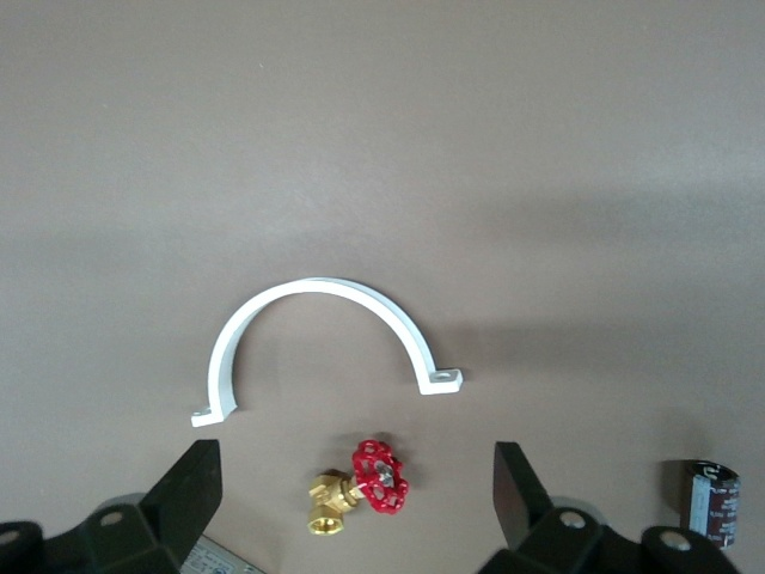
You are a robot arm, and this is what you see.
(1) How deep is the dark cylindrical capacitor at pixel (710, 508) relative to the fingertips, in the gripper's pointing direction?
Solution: About 4.8 inches
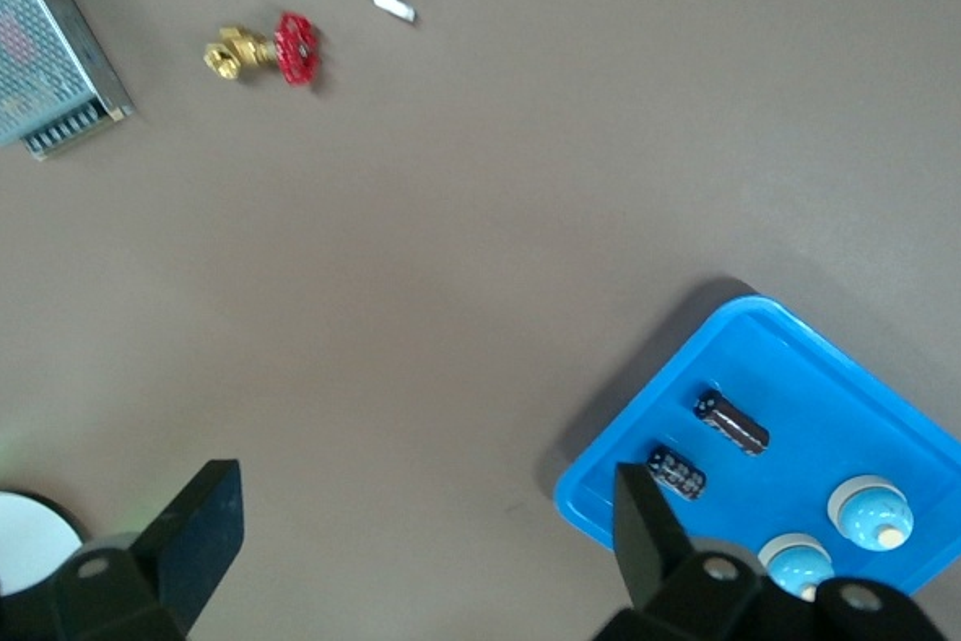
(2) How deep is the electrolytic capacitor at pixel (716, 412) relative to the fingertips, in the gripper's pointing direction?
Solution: About 14.1 inches
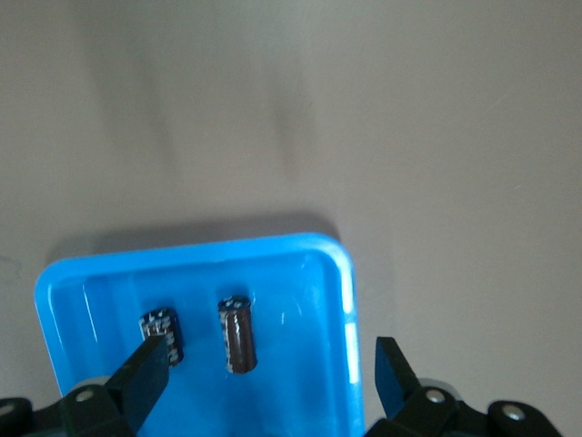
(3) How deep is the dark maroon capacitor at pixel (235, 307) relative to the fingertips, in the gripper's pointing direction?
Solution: About 5.2 inches
